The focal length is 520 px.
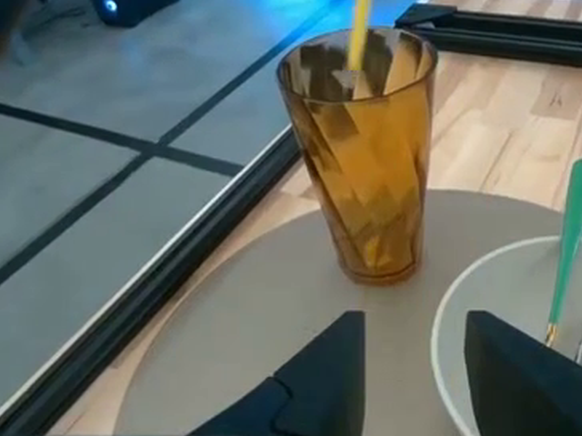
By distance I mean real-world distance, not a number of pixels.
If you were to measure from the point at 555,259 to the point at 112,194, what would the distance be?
192.8 cm

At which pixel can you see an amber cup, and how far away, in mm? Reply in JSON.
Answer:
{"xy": [360, 157], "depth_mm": 289}

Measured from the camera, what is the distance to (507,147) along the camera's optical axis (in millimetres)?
461

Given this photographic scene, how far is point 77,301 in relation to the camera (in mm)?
1640

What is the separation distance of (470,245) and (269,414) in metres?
0.35

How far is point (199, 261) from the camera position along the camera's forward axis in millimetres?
429

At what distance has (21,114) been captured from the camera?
2.66 m

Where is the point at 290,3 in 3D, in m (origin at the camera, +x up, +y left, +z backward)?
(1.234, -0.008, -3.090)

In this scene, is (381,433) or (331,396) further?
(381,433)

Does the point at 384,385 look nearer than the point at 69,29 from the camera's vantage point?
Yes

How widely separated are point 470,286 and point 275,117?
200.5 cm

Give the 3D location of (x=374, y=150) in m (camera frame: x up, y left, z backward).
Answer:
(0.037, -0.047, -0.286)

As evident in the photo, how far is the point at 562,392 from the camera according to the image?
0.208 ft

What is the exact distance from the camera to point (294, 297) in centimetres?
38.3

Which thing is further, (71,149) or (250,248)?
(71,149)

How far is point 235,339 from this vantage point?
1.202 feet

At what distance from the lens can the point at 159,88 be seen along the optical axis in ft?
8.58

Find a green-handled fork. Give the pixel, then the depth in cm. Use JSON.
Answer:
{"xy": [571, 243], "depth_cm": 27.3}

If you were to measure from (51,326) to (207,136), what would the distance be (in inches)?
37.72
